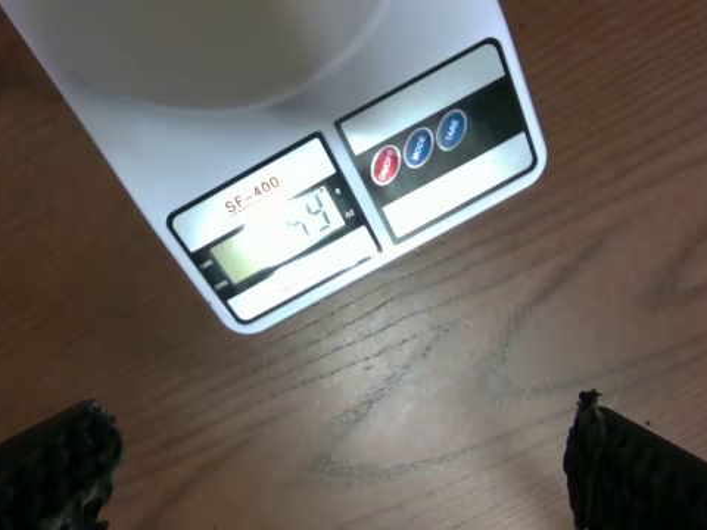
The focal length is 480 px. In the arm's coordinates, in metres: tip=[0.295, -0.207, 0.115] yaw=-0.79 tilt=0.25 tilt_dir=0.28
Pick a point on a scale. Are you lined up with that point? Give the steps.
Scale: at (295, 186)
Where the gripper would land: (312, 285)
Error right in the picture ≈ -0.007 m
Error up in the picture ≈ 0.041 m
Picture right, in the arm's axes = (cos(yaw), sin(yaw)) = (cos(-0.79), sin(-0.79)) = (0.704, -0.710)
Picture up, in the arm's axes = (-sin(yaw), cos(yaw)) = (0.710, 0.704)
Move = error right × picture right + error up × picture up = -0.007 × (0.704, -0.710) + 0.041 × (0.710, 0.704) = (0.024, 0.034) m
New position = tip + move = (0.295, -0.207) + (0.024, 0.034) = (0.319, -0.173) m
Distance to move = √(0.024² + 0.034²) = 0.042 m
Lined up (within 0.02 m)? 0.042 ≥ 0.02, so no
